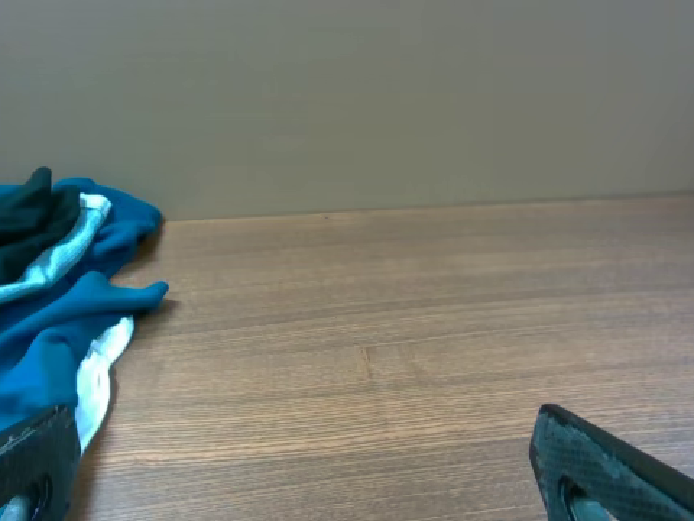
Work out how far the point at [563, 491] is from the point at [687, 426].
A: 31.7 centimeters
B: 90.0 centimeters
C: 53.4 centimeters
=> A: 31.7 centimeters
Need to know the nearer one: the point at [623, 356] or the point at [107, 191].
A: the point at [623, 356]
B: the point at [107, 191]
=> A: the point at [623, 356]
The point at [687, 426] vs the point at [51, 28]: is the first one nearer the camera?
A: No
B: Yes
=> B: Yes
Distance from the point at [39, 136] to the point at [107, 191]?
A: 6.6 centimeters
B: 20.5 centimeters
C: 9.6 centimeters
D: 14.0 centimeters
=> C: 9.6 centimeters
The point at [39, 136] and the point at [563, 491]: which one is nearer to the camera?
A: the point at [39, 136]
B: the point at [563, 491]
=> B: the point at [563, 491]
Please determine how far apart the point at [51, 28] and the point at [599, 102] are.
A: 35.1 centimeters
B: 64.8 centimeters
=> B: 64.8 centimeters
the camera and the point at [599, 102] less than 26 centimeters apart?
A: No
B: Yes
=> A: No
